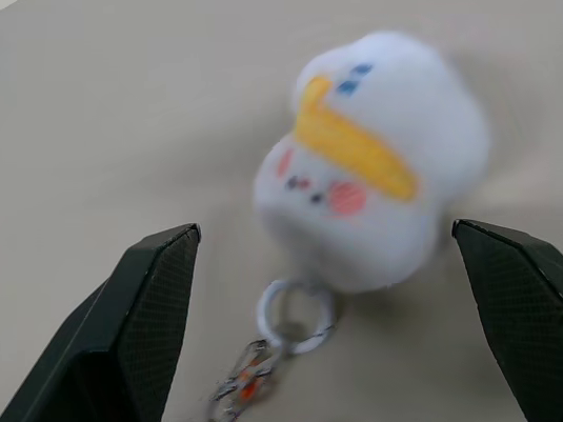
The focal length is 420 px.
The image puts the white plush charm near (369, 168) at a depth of 10.1 centimeters.
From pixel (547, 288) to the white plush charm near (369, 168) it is 4.5 centimeters.
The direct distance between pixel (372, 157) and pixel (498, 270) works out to 3.7 centimeters.
